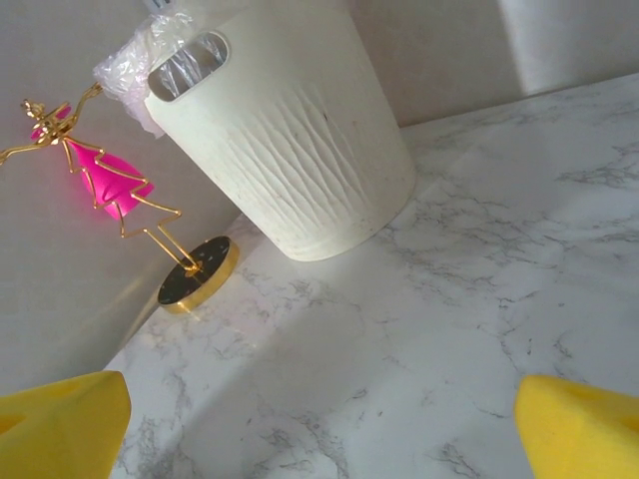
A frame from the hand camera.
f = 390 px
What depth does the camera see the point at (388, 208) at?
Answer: approx. 0.459 metres
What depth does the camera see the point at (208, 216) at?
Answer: approx. 0.789 metres
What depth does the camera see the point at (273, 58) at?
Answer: approx. 0.340 metres
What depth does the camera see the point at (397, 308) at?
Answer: approx. 0.363 metres
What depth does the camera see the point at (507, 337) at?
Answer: approx. 0.284 metres
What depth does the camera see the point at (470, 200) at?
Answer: approx. 0.419 metres
